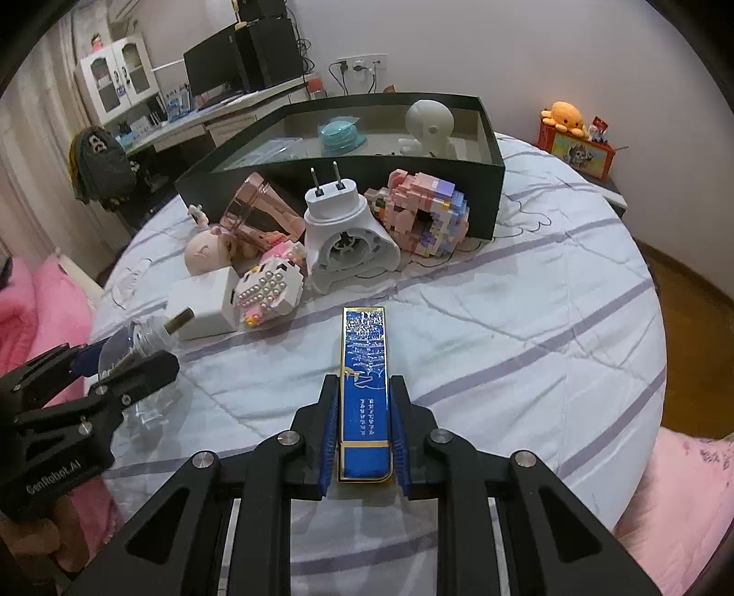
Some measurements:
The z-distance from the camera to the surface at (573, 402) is 103 mm.
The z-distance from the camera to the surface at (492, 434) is 104 mm.
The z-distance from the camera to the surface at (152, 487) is 102 mm.
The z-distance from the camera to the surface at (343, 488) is 100 mm.
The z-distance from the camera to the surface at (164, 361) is 116 mm.
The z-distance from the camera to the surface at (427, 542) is 81 mm.
